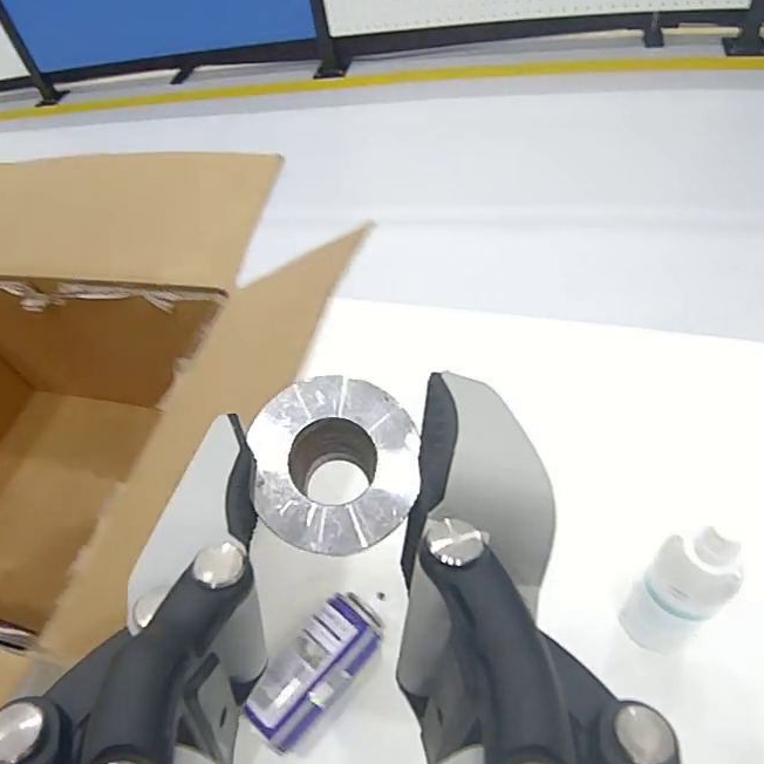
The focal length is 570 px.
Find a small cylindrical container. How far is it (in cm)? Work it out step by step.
Pixel: (313, 674)
Endpoints: (286, 646), (343, 697)
Apparent span = sqrt((343 - 286)^2 + (697 - 646)^2) = 76 px
Physical span: about 4.4 cm
Distance from the camera = focal length * physical span / apparent span = 570 * 4.4 / 76 = 33.0 cm
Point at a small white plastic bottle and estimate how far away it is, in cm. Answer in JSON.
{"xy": [682, 589], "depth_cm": 28.1}
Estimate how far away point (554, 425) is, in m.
0.444
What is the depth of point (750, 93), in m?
1.723
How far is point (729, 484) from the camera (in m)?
0.392
